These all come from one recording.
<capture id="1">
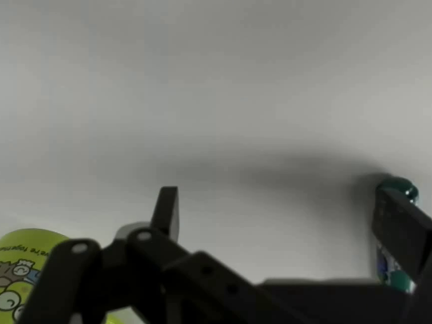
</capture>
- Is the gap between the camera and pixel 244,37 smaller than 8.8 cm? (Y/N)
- N
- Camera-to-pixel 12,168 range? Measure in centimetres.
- 21.4 cm
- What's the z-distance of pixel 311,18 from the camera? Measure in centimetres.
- 16.0 cm
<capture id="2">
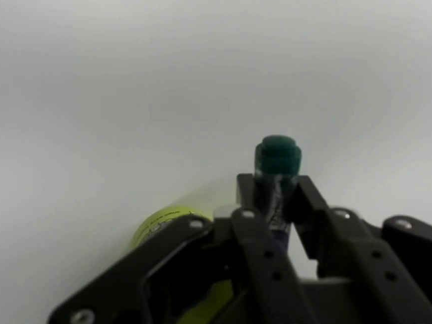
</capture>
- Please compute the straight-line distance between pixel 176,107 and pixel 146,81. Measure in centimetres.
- 3.2 cm
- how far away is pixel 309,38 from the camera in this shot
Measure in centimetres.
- 33.7 cm
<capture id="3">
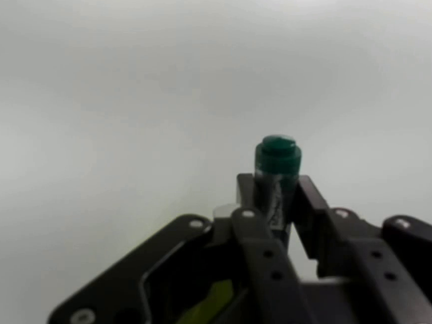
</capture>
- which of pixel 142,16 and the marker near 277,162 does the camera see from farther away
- pixel 142,16
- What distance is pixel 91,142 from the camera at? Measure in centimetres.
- 29.5 cm
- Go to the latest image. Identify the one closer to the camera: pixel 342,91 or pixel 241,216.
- pixel 241,216
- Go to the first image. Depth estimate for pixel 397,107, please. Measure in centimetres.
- 17.6 cm
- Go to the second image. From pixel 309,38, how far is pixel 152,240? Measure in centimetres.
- 28.5 cm
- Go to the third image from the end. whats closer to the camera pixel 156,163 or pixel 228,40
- pixel 228,40
